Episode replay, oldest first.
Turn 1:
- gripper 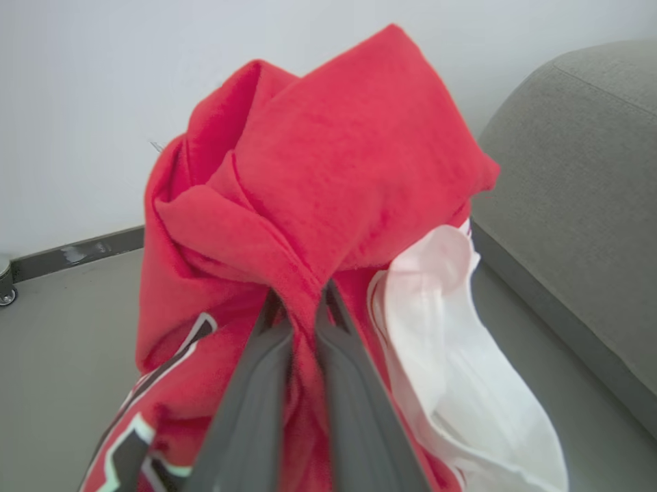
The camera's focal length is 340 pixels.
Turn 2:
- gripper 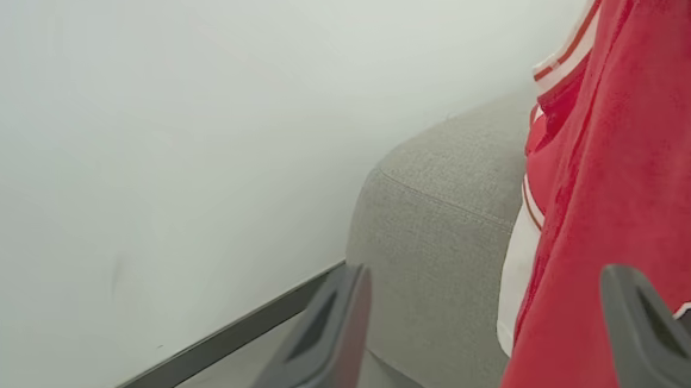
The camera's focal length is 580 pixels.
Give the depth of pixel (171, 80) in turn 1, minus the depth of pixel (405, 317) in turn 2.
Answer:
-144 mm
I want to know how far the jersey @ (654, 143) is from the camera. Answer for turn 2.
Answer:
approximately 190 mm
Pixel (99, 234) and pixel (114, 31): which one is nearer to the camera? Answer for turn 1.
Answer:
pixel (114, 31)
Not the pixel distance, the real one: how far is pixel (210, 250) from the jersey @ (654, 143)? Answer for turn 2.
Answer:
approximately 731 mm
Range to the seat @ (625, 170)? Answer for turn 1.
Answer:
approximately 350 mm
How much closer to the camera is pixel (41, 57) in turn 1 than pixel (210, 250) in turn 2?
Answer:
464 mm
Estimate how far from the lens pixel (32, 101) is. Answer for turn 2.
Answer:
approximately 675 mm
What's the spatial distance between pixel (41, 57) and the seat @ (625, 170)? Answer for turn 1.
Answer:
approximately 683 mm
